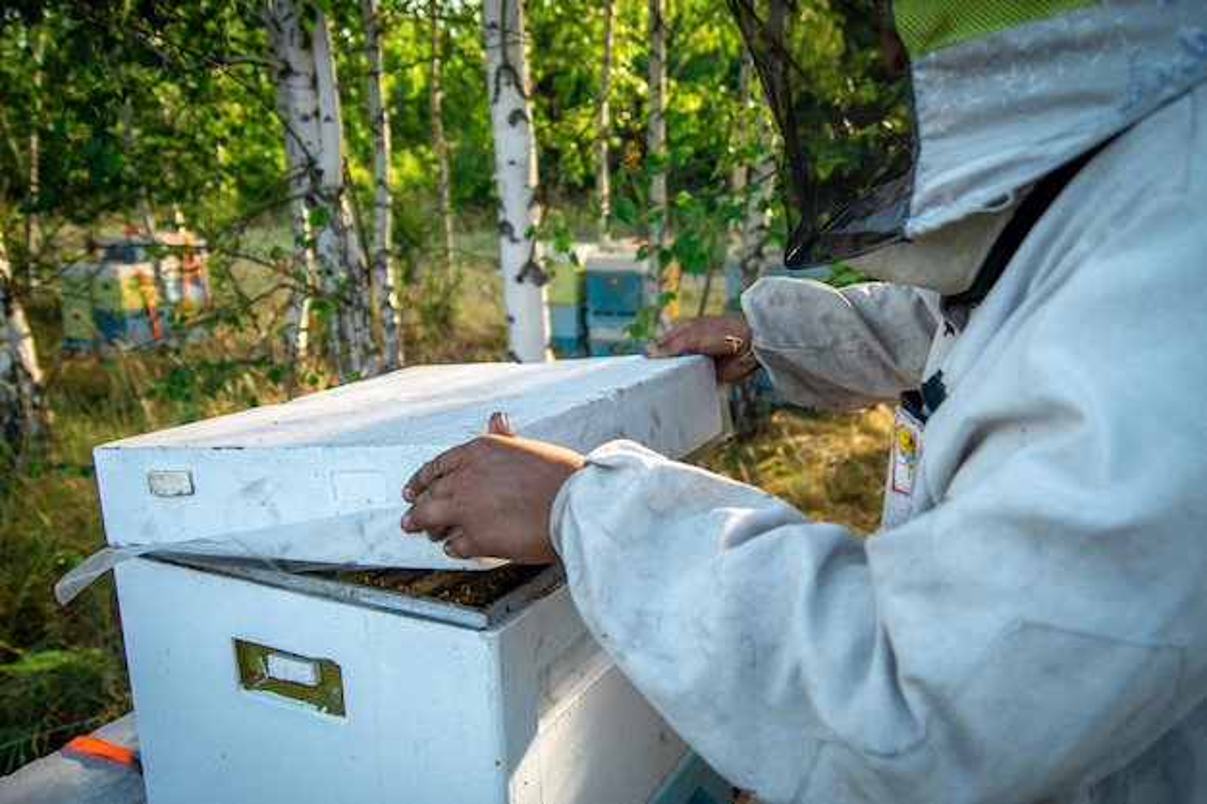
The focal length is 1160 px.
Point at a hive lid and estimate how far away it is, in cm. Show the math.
Pixel: (376, 450)
Endpoints: (105, 513), (712, 386)
Apparent size = √((712 − 105)² + (513 − 386)²) = 620 px
Actual size ≈ 52.0 cm
Depth = focal length × actual size / apparent size = 1160 × 52.0 / 620 = 97.3 cm
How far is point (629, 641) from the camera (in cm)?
81.5
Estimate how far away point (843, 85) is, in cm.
97.5
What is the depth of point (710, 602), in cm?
79.3
